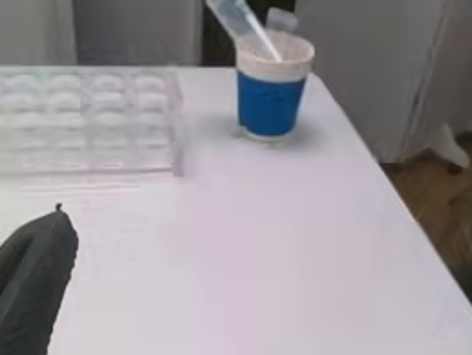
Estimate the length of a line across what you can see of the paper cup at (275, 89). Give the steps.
Physical size ~ 10.3 cm
Endpoints: (275, 33), (275, 139)
Apparent size = 139 - 33 = 106 px
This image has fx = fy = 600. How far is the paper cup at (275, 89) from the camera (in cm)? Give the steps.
Depth = focal length * physical size / apparent size = 600 * 10.3 / 106 = 58.3 cm
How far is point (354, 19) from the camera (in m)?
1.618
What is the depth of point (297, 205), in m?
0.531
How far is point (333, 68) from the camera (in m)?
1.711
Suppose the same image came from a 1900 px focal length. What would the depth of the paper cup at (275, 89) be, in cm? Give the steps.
Depth = focal length * physical size / apparent size = 1900 * 10.3 / 106 = 184.6 cm
